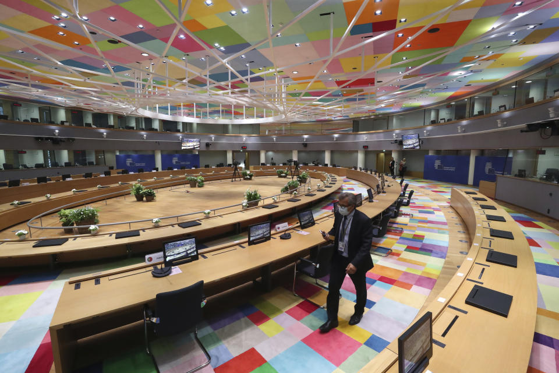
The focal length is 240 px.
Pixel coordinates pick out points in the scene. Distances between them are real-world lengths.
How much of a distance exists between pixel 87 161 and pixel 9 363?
20.1 m

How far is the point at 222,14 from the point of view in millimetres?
5891

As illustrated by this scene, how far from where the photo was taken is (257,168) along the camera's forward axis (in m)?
23.6

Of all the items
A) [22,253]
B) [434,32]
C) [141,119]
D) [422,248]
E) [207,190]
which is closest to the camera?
[22,253]

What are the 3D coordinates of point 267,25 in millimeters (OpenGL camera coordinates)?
(-245, 3296, -4902)

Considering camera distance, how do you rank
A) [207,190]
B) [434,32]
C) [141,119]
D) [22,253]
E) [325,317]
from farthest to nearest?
[141,119]
[207,190]
[434,32]
[22,253]
[325,317]

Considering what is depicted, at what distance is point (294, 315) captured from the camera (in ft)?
11.2

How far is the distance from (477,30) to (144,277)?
1001 cm

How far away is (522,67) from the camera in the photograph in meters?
9.87

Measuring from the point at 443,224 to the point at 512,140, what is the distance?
709 cm

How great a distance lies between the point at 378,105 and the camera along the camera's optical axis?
14.2 metres

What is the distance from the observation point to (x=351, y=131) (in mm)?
25203

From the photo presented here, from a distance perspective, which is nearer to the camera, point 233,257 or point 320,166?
point 233,257

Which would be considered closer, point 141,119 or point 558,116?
point 558,116

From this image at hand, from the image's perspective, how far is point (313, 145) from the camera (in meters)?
25.1

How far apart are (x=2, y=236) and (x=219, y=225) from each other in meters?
5.92

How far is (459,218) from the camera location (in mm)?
8094

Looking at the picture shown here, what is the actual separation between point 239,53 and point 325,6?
7.58 ft

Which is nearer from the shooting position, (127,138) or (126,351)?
(126,351)

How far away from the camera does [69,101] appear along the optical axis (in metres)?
13.5

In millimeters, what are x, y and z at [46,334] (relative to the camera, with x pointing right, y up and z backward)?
(-3041, -1937, -3119)

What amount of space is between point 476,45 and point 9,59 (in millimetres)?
16743

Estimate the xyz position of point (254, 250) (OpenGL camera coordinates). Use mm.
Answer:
(-398, -1027, -3842)
